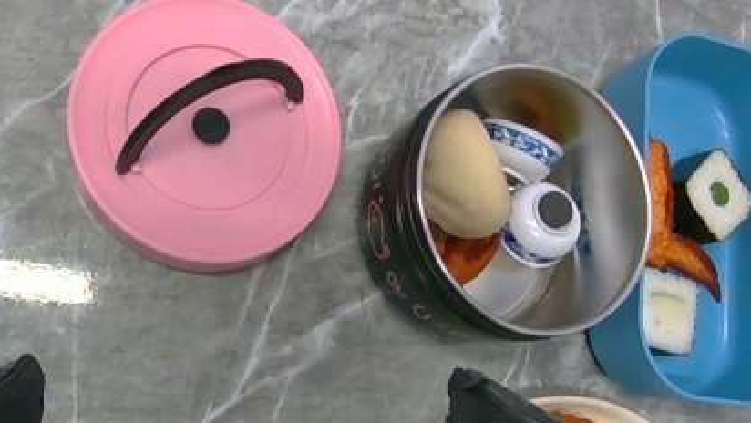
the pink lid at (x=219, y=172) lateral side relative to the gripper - Left
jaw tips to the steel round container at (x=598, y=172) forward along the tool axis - 0.178 m
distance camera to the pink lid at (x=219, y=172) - 0.312 m
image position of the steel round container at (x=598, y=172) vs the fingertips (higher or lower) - Higher
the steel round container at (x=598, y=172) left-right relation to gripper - Right
